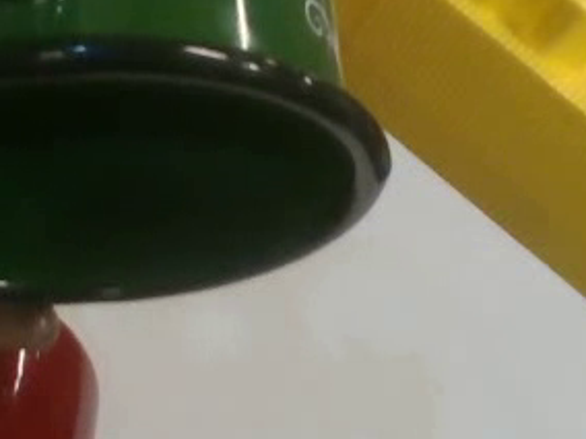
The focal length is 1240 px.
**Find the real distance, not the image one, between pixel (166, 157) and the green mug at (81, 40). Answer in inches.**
It comes to 2.7 inches.

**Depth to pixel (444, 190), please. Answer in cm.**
56.8 centimeters or so.

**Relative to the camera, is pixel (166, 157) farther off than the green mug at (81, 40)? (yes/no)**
yes

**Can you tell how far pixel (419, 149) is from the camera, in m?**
Looks like 0.905 meters.

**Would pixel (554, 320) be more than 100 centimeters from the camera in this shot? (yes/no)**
no

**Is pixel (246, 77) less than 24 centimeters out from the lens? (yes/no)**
yes

